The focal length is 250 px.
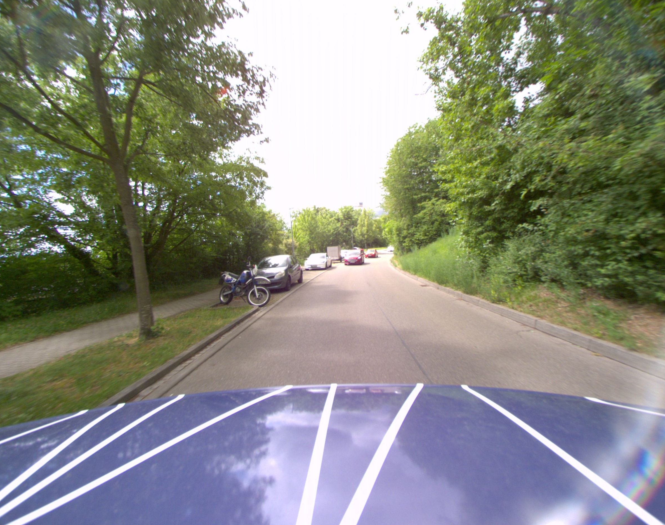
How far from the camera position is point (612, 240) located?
3.68 m

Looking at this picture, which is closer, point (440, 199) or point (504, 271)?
point (504, 271)

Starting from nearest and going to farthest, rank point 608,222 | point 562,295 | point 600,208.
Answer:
1. point 608,222
2. point 600,208
3. point 562,295

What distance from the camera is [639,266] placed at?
3.37m

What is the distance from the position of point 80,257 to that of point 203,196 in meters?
5.37

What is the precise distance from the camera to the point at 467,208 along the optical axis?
8437mm

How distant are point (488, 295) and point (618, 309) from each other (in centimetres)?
235

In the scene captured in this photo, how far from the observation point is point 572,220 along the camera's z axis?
429 cm

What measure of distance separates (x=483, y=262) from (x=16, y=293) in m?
15.3

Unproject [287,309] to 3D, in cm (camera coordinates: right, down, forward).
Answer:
(-135, 141, 776)

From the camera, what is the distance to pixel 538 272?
16.0 ft

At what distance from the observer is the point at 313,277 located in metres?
16.9

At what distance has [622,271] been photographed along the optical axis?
3.69 m

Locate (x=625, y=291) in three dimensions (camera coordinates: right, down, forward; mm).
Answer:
(4343, 433, 3744)

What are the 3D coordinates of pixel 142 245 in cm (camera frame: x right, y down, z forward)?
(-867, -80, 1167)

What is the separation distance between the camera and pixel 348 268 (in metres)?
23.1

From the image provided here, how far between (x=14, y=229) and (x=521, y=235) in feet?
42.9

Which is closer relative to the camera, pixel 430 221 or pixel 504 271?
pixel 504 271

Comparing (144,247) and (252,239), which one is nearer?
(144,247)

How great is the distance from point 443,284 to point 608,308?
17.5 feet

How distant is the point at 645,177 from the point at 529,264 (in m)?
2.87

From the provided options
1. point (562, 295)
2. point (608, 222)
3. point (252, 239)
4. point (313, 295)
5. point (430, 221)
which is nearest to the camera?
point (608, 222)

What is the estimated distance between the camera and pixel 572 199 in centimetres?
472
